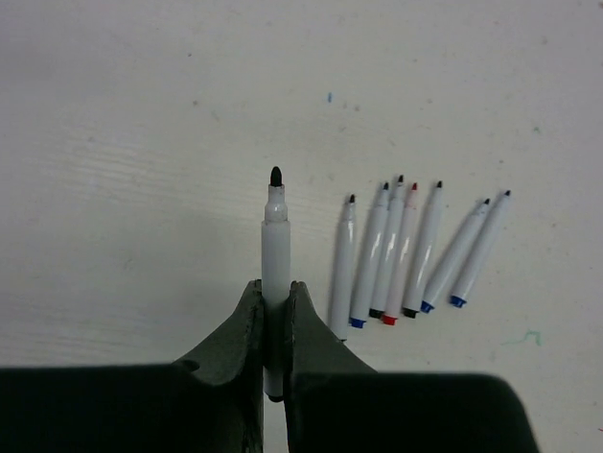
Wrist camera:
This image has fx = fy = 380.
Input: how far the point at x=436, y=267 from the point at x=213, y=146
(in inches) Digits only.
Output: 6.1
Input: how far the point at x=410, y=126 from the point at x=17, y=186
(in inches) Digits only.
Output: 8.6
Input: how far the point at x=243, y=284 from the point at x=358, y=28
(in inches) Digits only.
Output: 6.8
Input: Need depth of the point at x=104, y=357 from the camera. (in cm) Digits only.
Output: 18.6
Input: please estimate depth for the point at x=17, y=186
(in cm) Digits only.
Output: 18.0
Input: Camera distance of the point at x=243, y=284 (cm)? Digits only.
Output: 20.6
